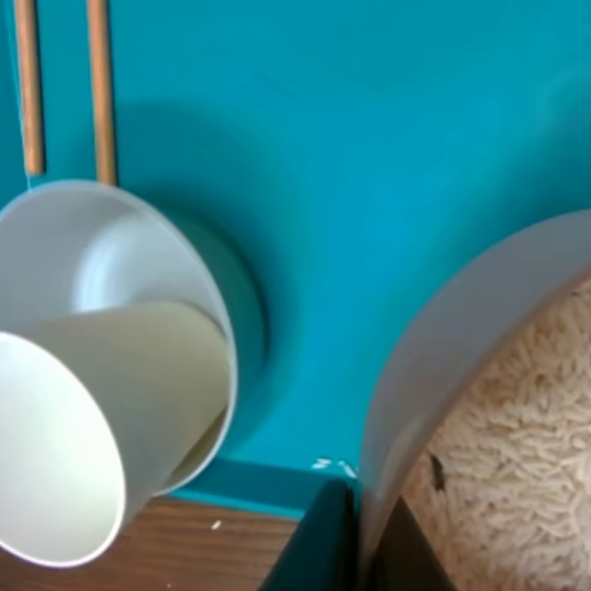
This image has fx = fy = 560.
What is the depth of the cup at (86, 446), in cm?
16.9
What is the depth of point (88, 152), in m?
0.241
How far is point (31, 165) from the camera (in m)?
0.247
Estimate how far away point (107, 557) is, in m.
0.291
